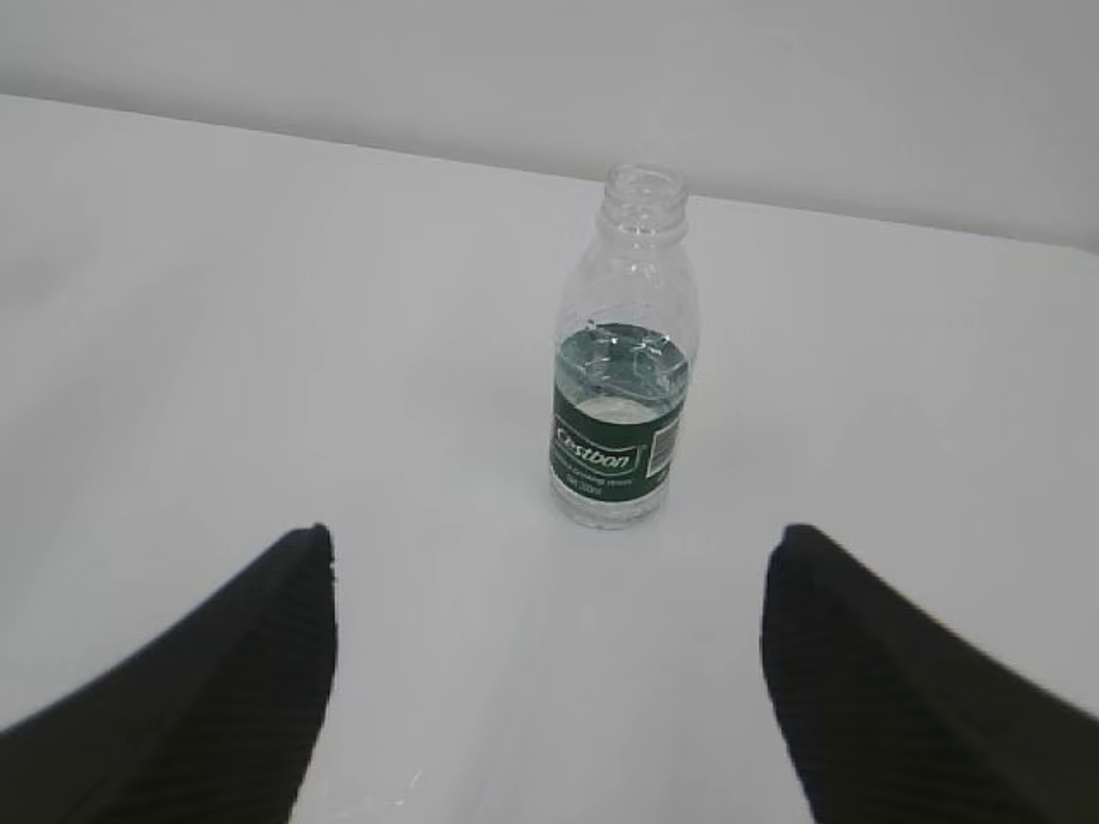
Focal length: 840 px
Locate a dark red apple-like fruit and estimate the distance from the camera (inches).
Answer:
I can't find the dark red apple-like fruit in this picture.
